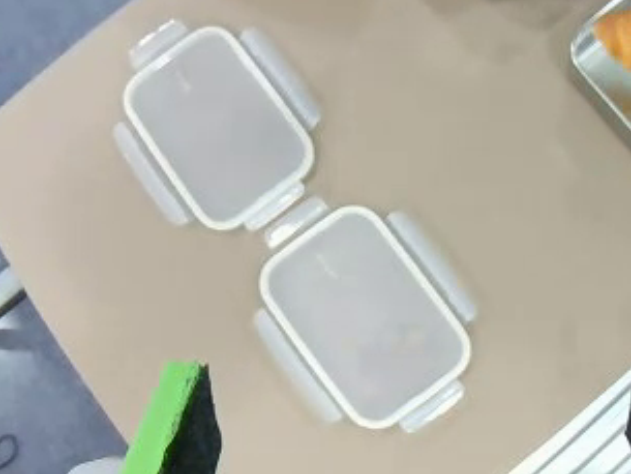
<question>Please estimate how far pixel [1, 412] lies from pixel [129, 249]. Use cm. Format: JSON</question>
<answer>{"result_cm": 112.2}</answer>
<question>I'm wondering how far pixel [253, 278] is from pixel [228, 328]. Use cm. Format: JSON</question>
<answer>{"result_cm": 5.2}</answer>
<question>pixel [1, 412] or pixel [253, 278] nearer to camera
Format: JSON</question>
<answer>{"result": "pixel [253, 278]"}</answer>
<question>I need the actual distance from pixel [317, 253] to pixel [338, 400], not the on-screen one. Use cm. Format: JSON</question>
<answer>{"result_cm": 13.6}</answer>
